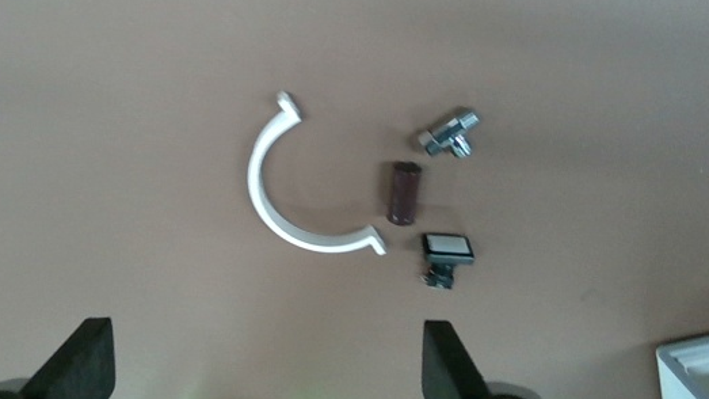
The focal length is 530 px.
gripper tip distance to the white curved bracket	397 millimeters.
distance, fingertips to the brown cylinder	377 millimeters.
